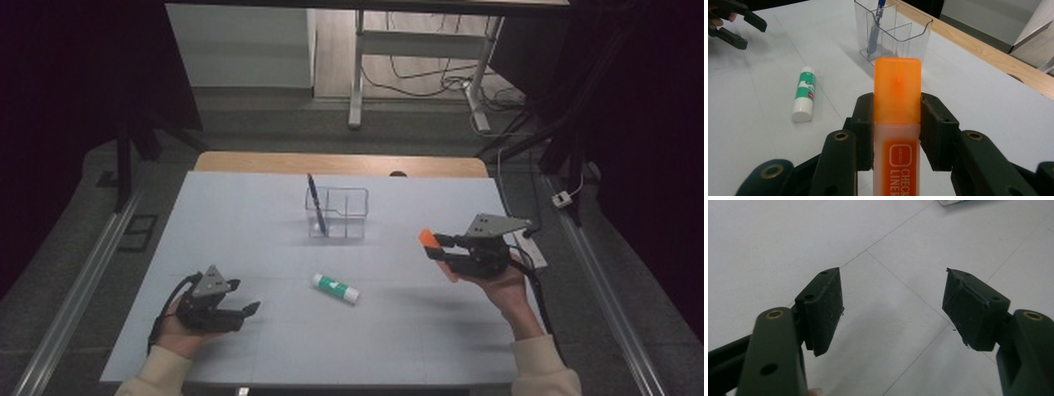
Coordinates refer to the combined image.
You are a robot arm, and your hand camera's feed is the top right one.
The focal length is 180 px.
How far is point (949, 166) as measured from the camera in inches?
3.04

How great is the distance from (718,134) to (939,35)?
0.45 meters

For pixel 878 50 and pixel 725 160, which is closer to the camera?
pixel 725 160

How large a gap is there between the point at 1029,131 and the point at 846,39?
0.37 meters

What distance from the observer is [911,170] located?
0.305 feet

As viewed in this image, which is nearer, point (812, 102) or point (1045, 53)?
point (812, 102)

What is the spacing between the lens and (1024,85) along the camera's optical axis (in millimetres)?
310

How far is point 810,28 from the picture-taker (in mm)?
429

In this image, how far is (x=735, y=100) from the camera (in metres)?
0.27

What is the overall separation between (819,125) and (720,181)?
0.12m

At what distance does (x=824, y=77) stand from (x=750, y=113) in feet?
0.40

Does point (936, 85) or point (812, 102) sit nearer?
point (812, 102)

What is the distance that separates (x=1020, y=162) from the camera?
218 mm

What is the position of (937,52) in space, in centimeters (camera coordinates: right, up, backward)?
(11.9, 9.4, -36.9)

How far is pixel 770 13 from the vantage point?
18.76 inches

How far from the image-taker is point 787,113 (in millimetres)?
261

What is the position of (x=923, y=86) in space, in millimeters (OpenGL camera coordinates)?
(72, 20, -303)
